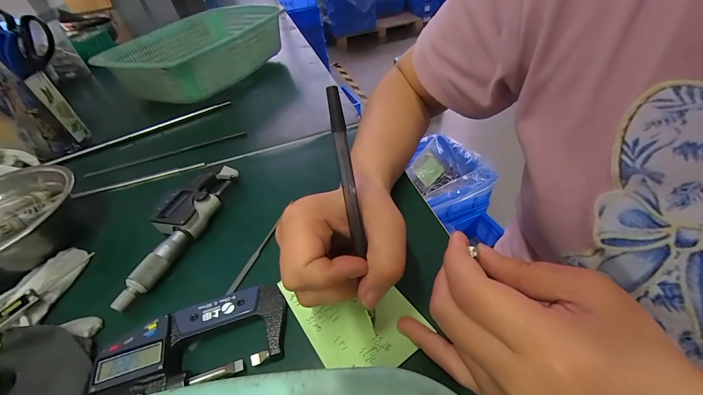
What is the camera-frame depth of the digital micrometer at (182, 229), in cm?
26.8
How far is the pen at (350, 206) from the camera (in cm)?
18.1
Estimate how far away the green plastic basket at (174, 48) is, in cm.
53.5
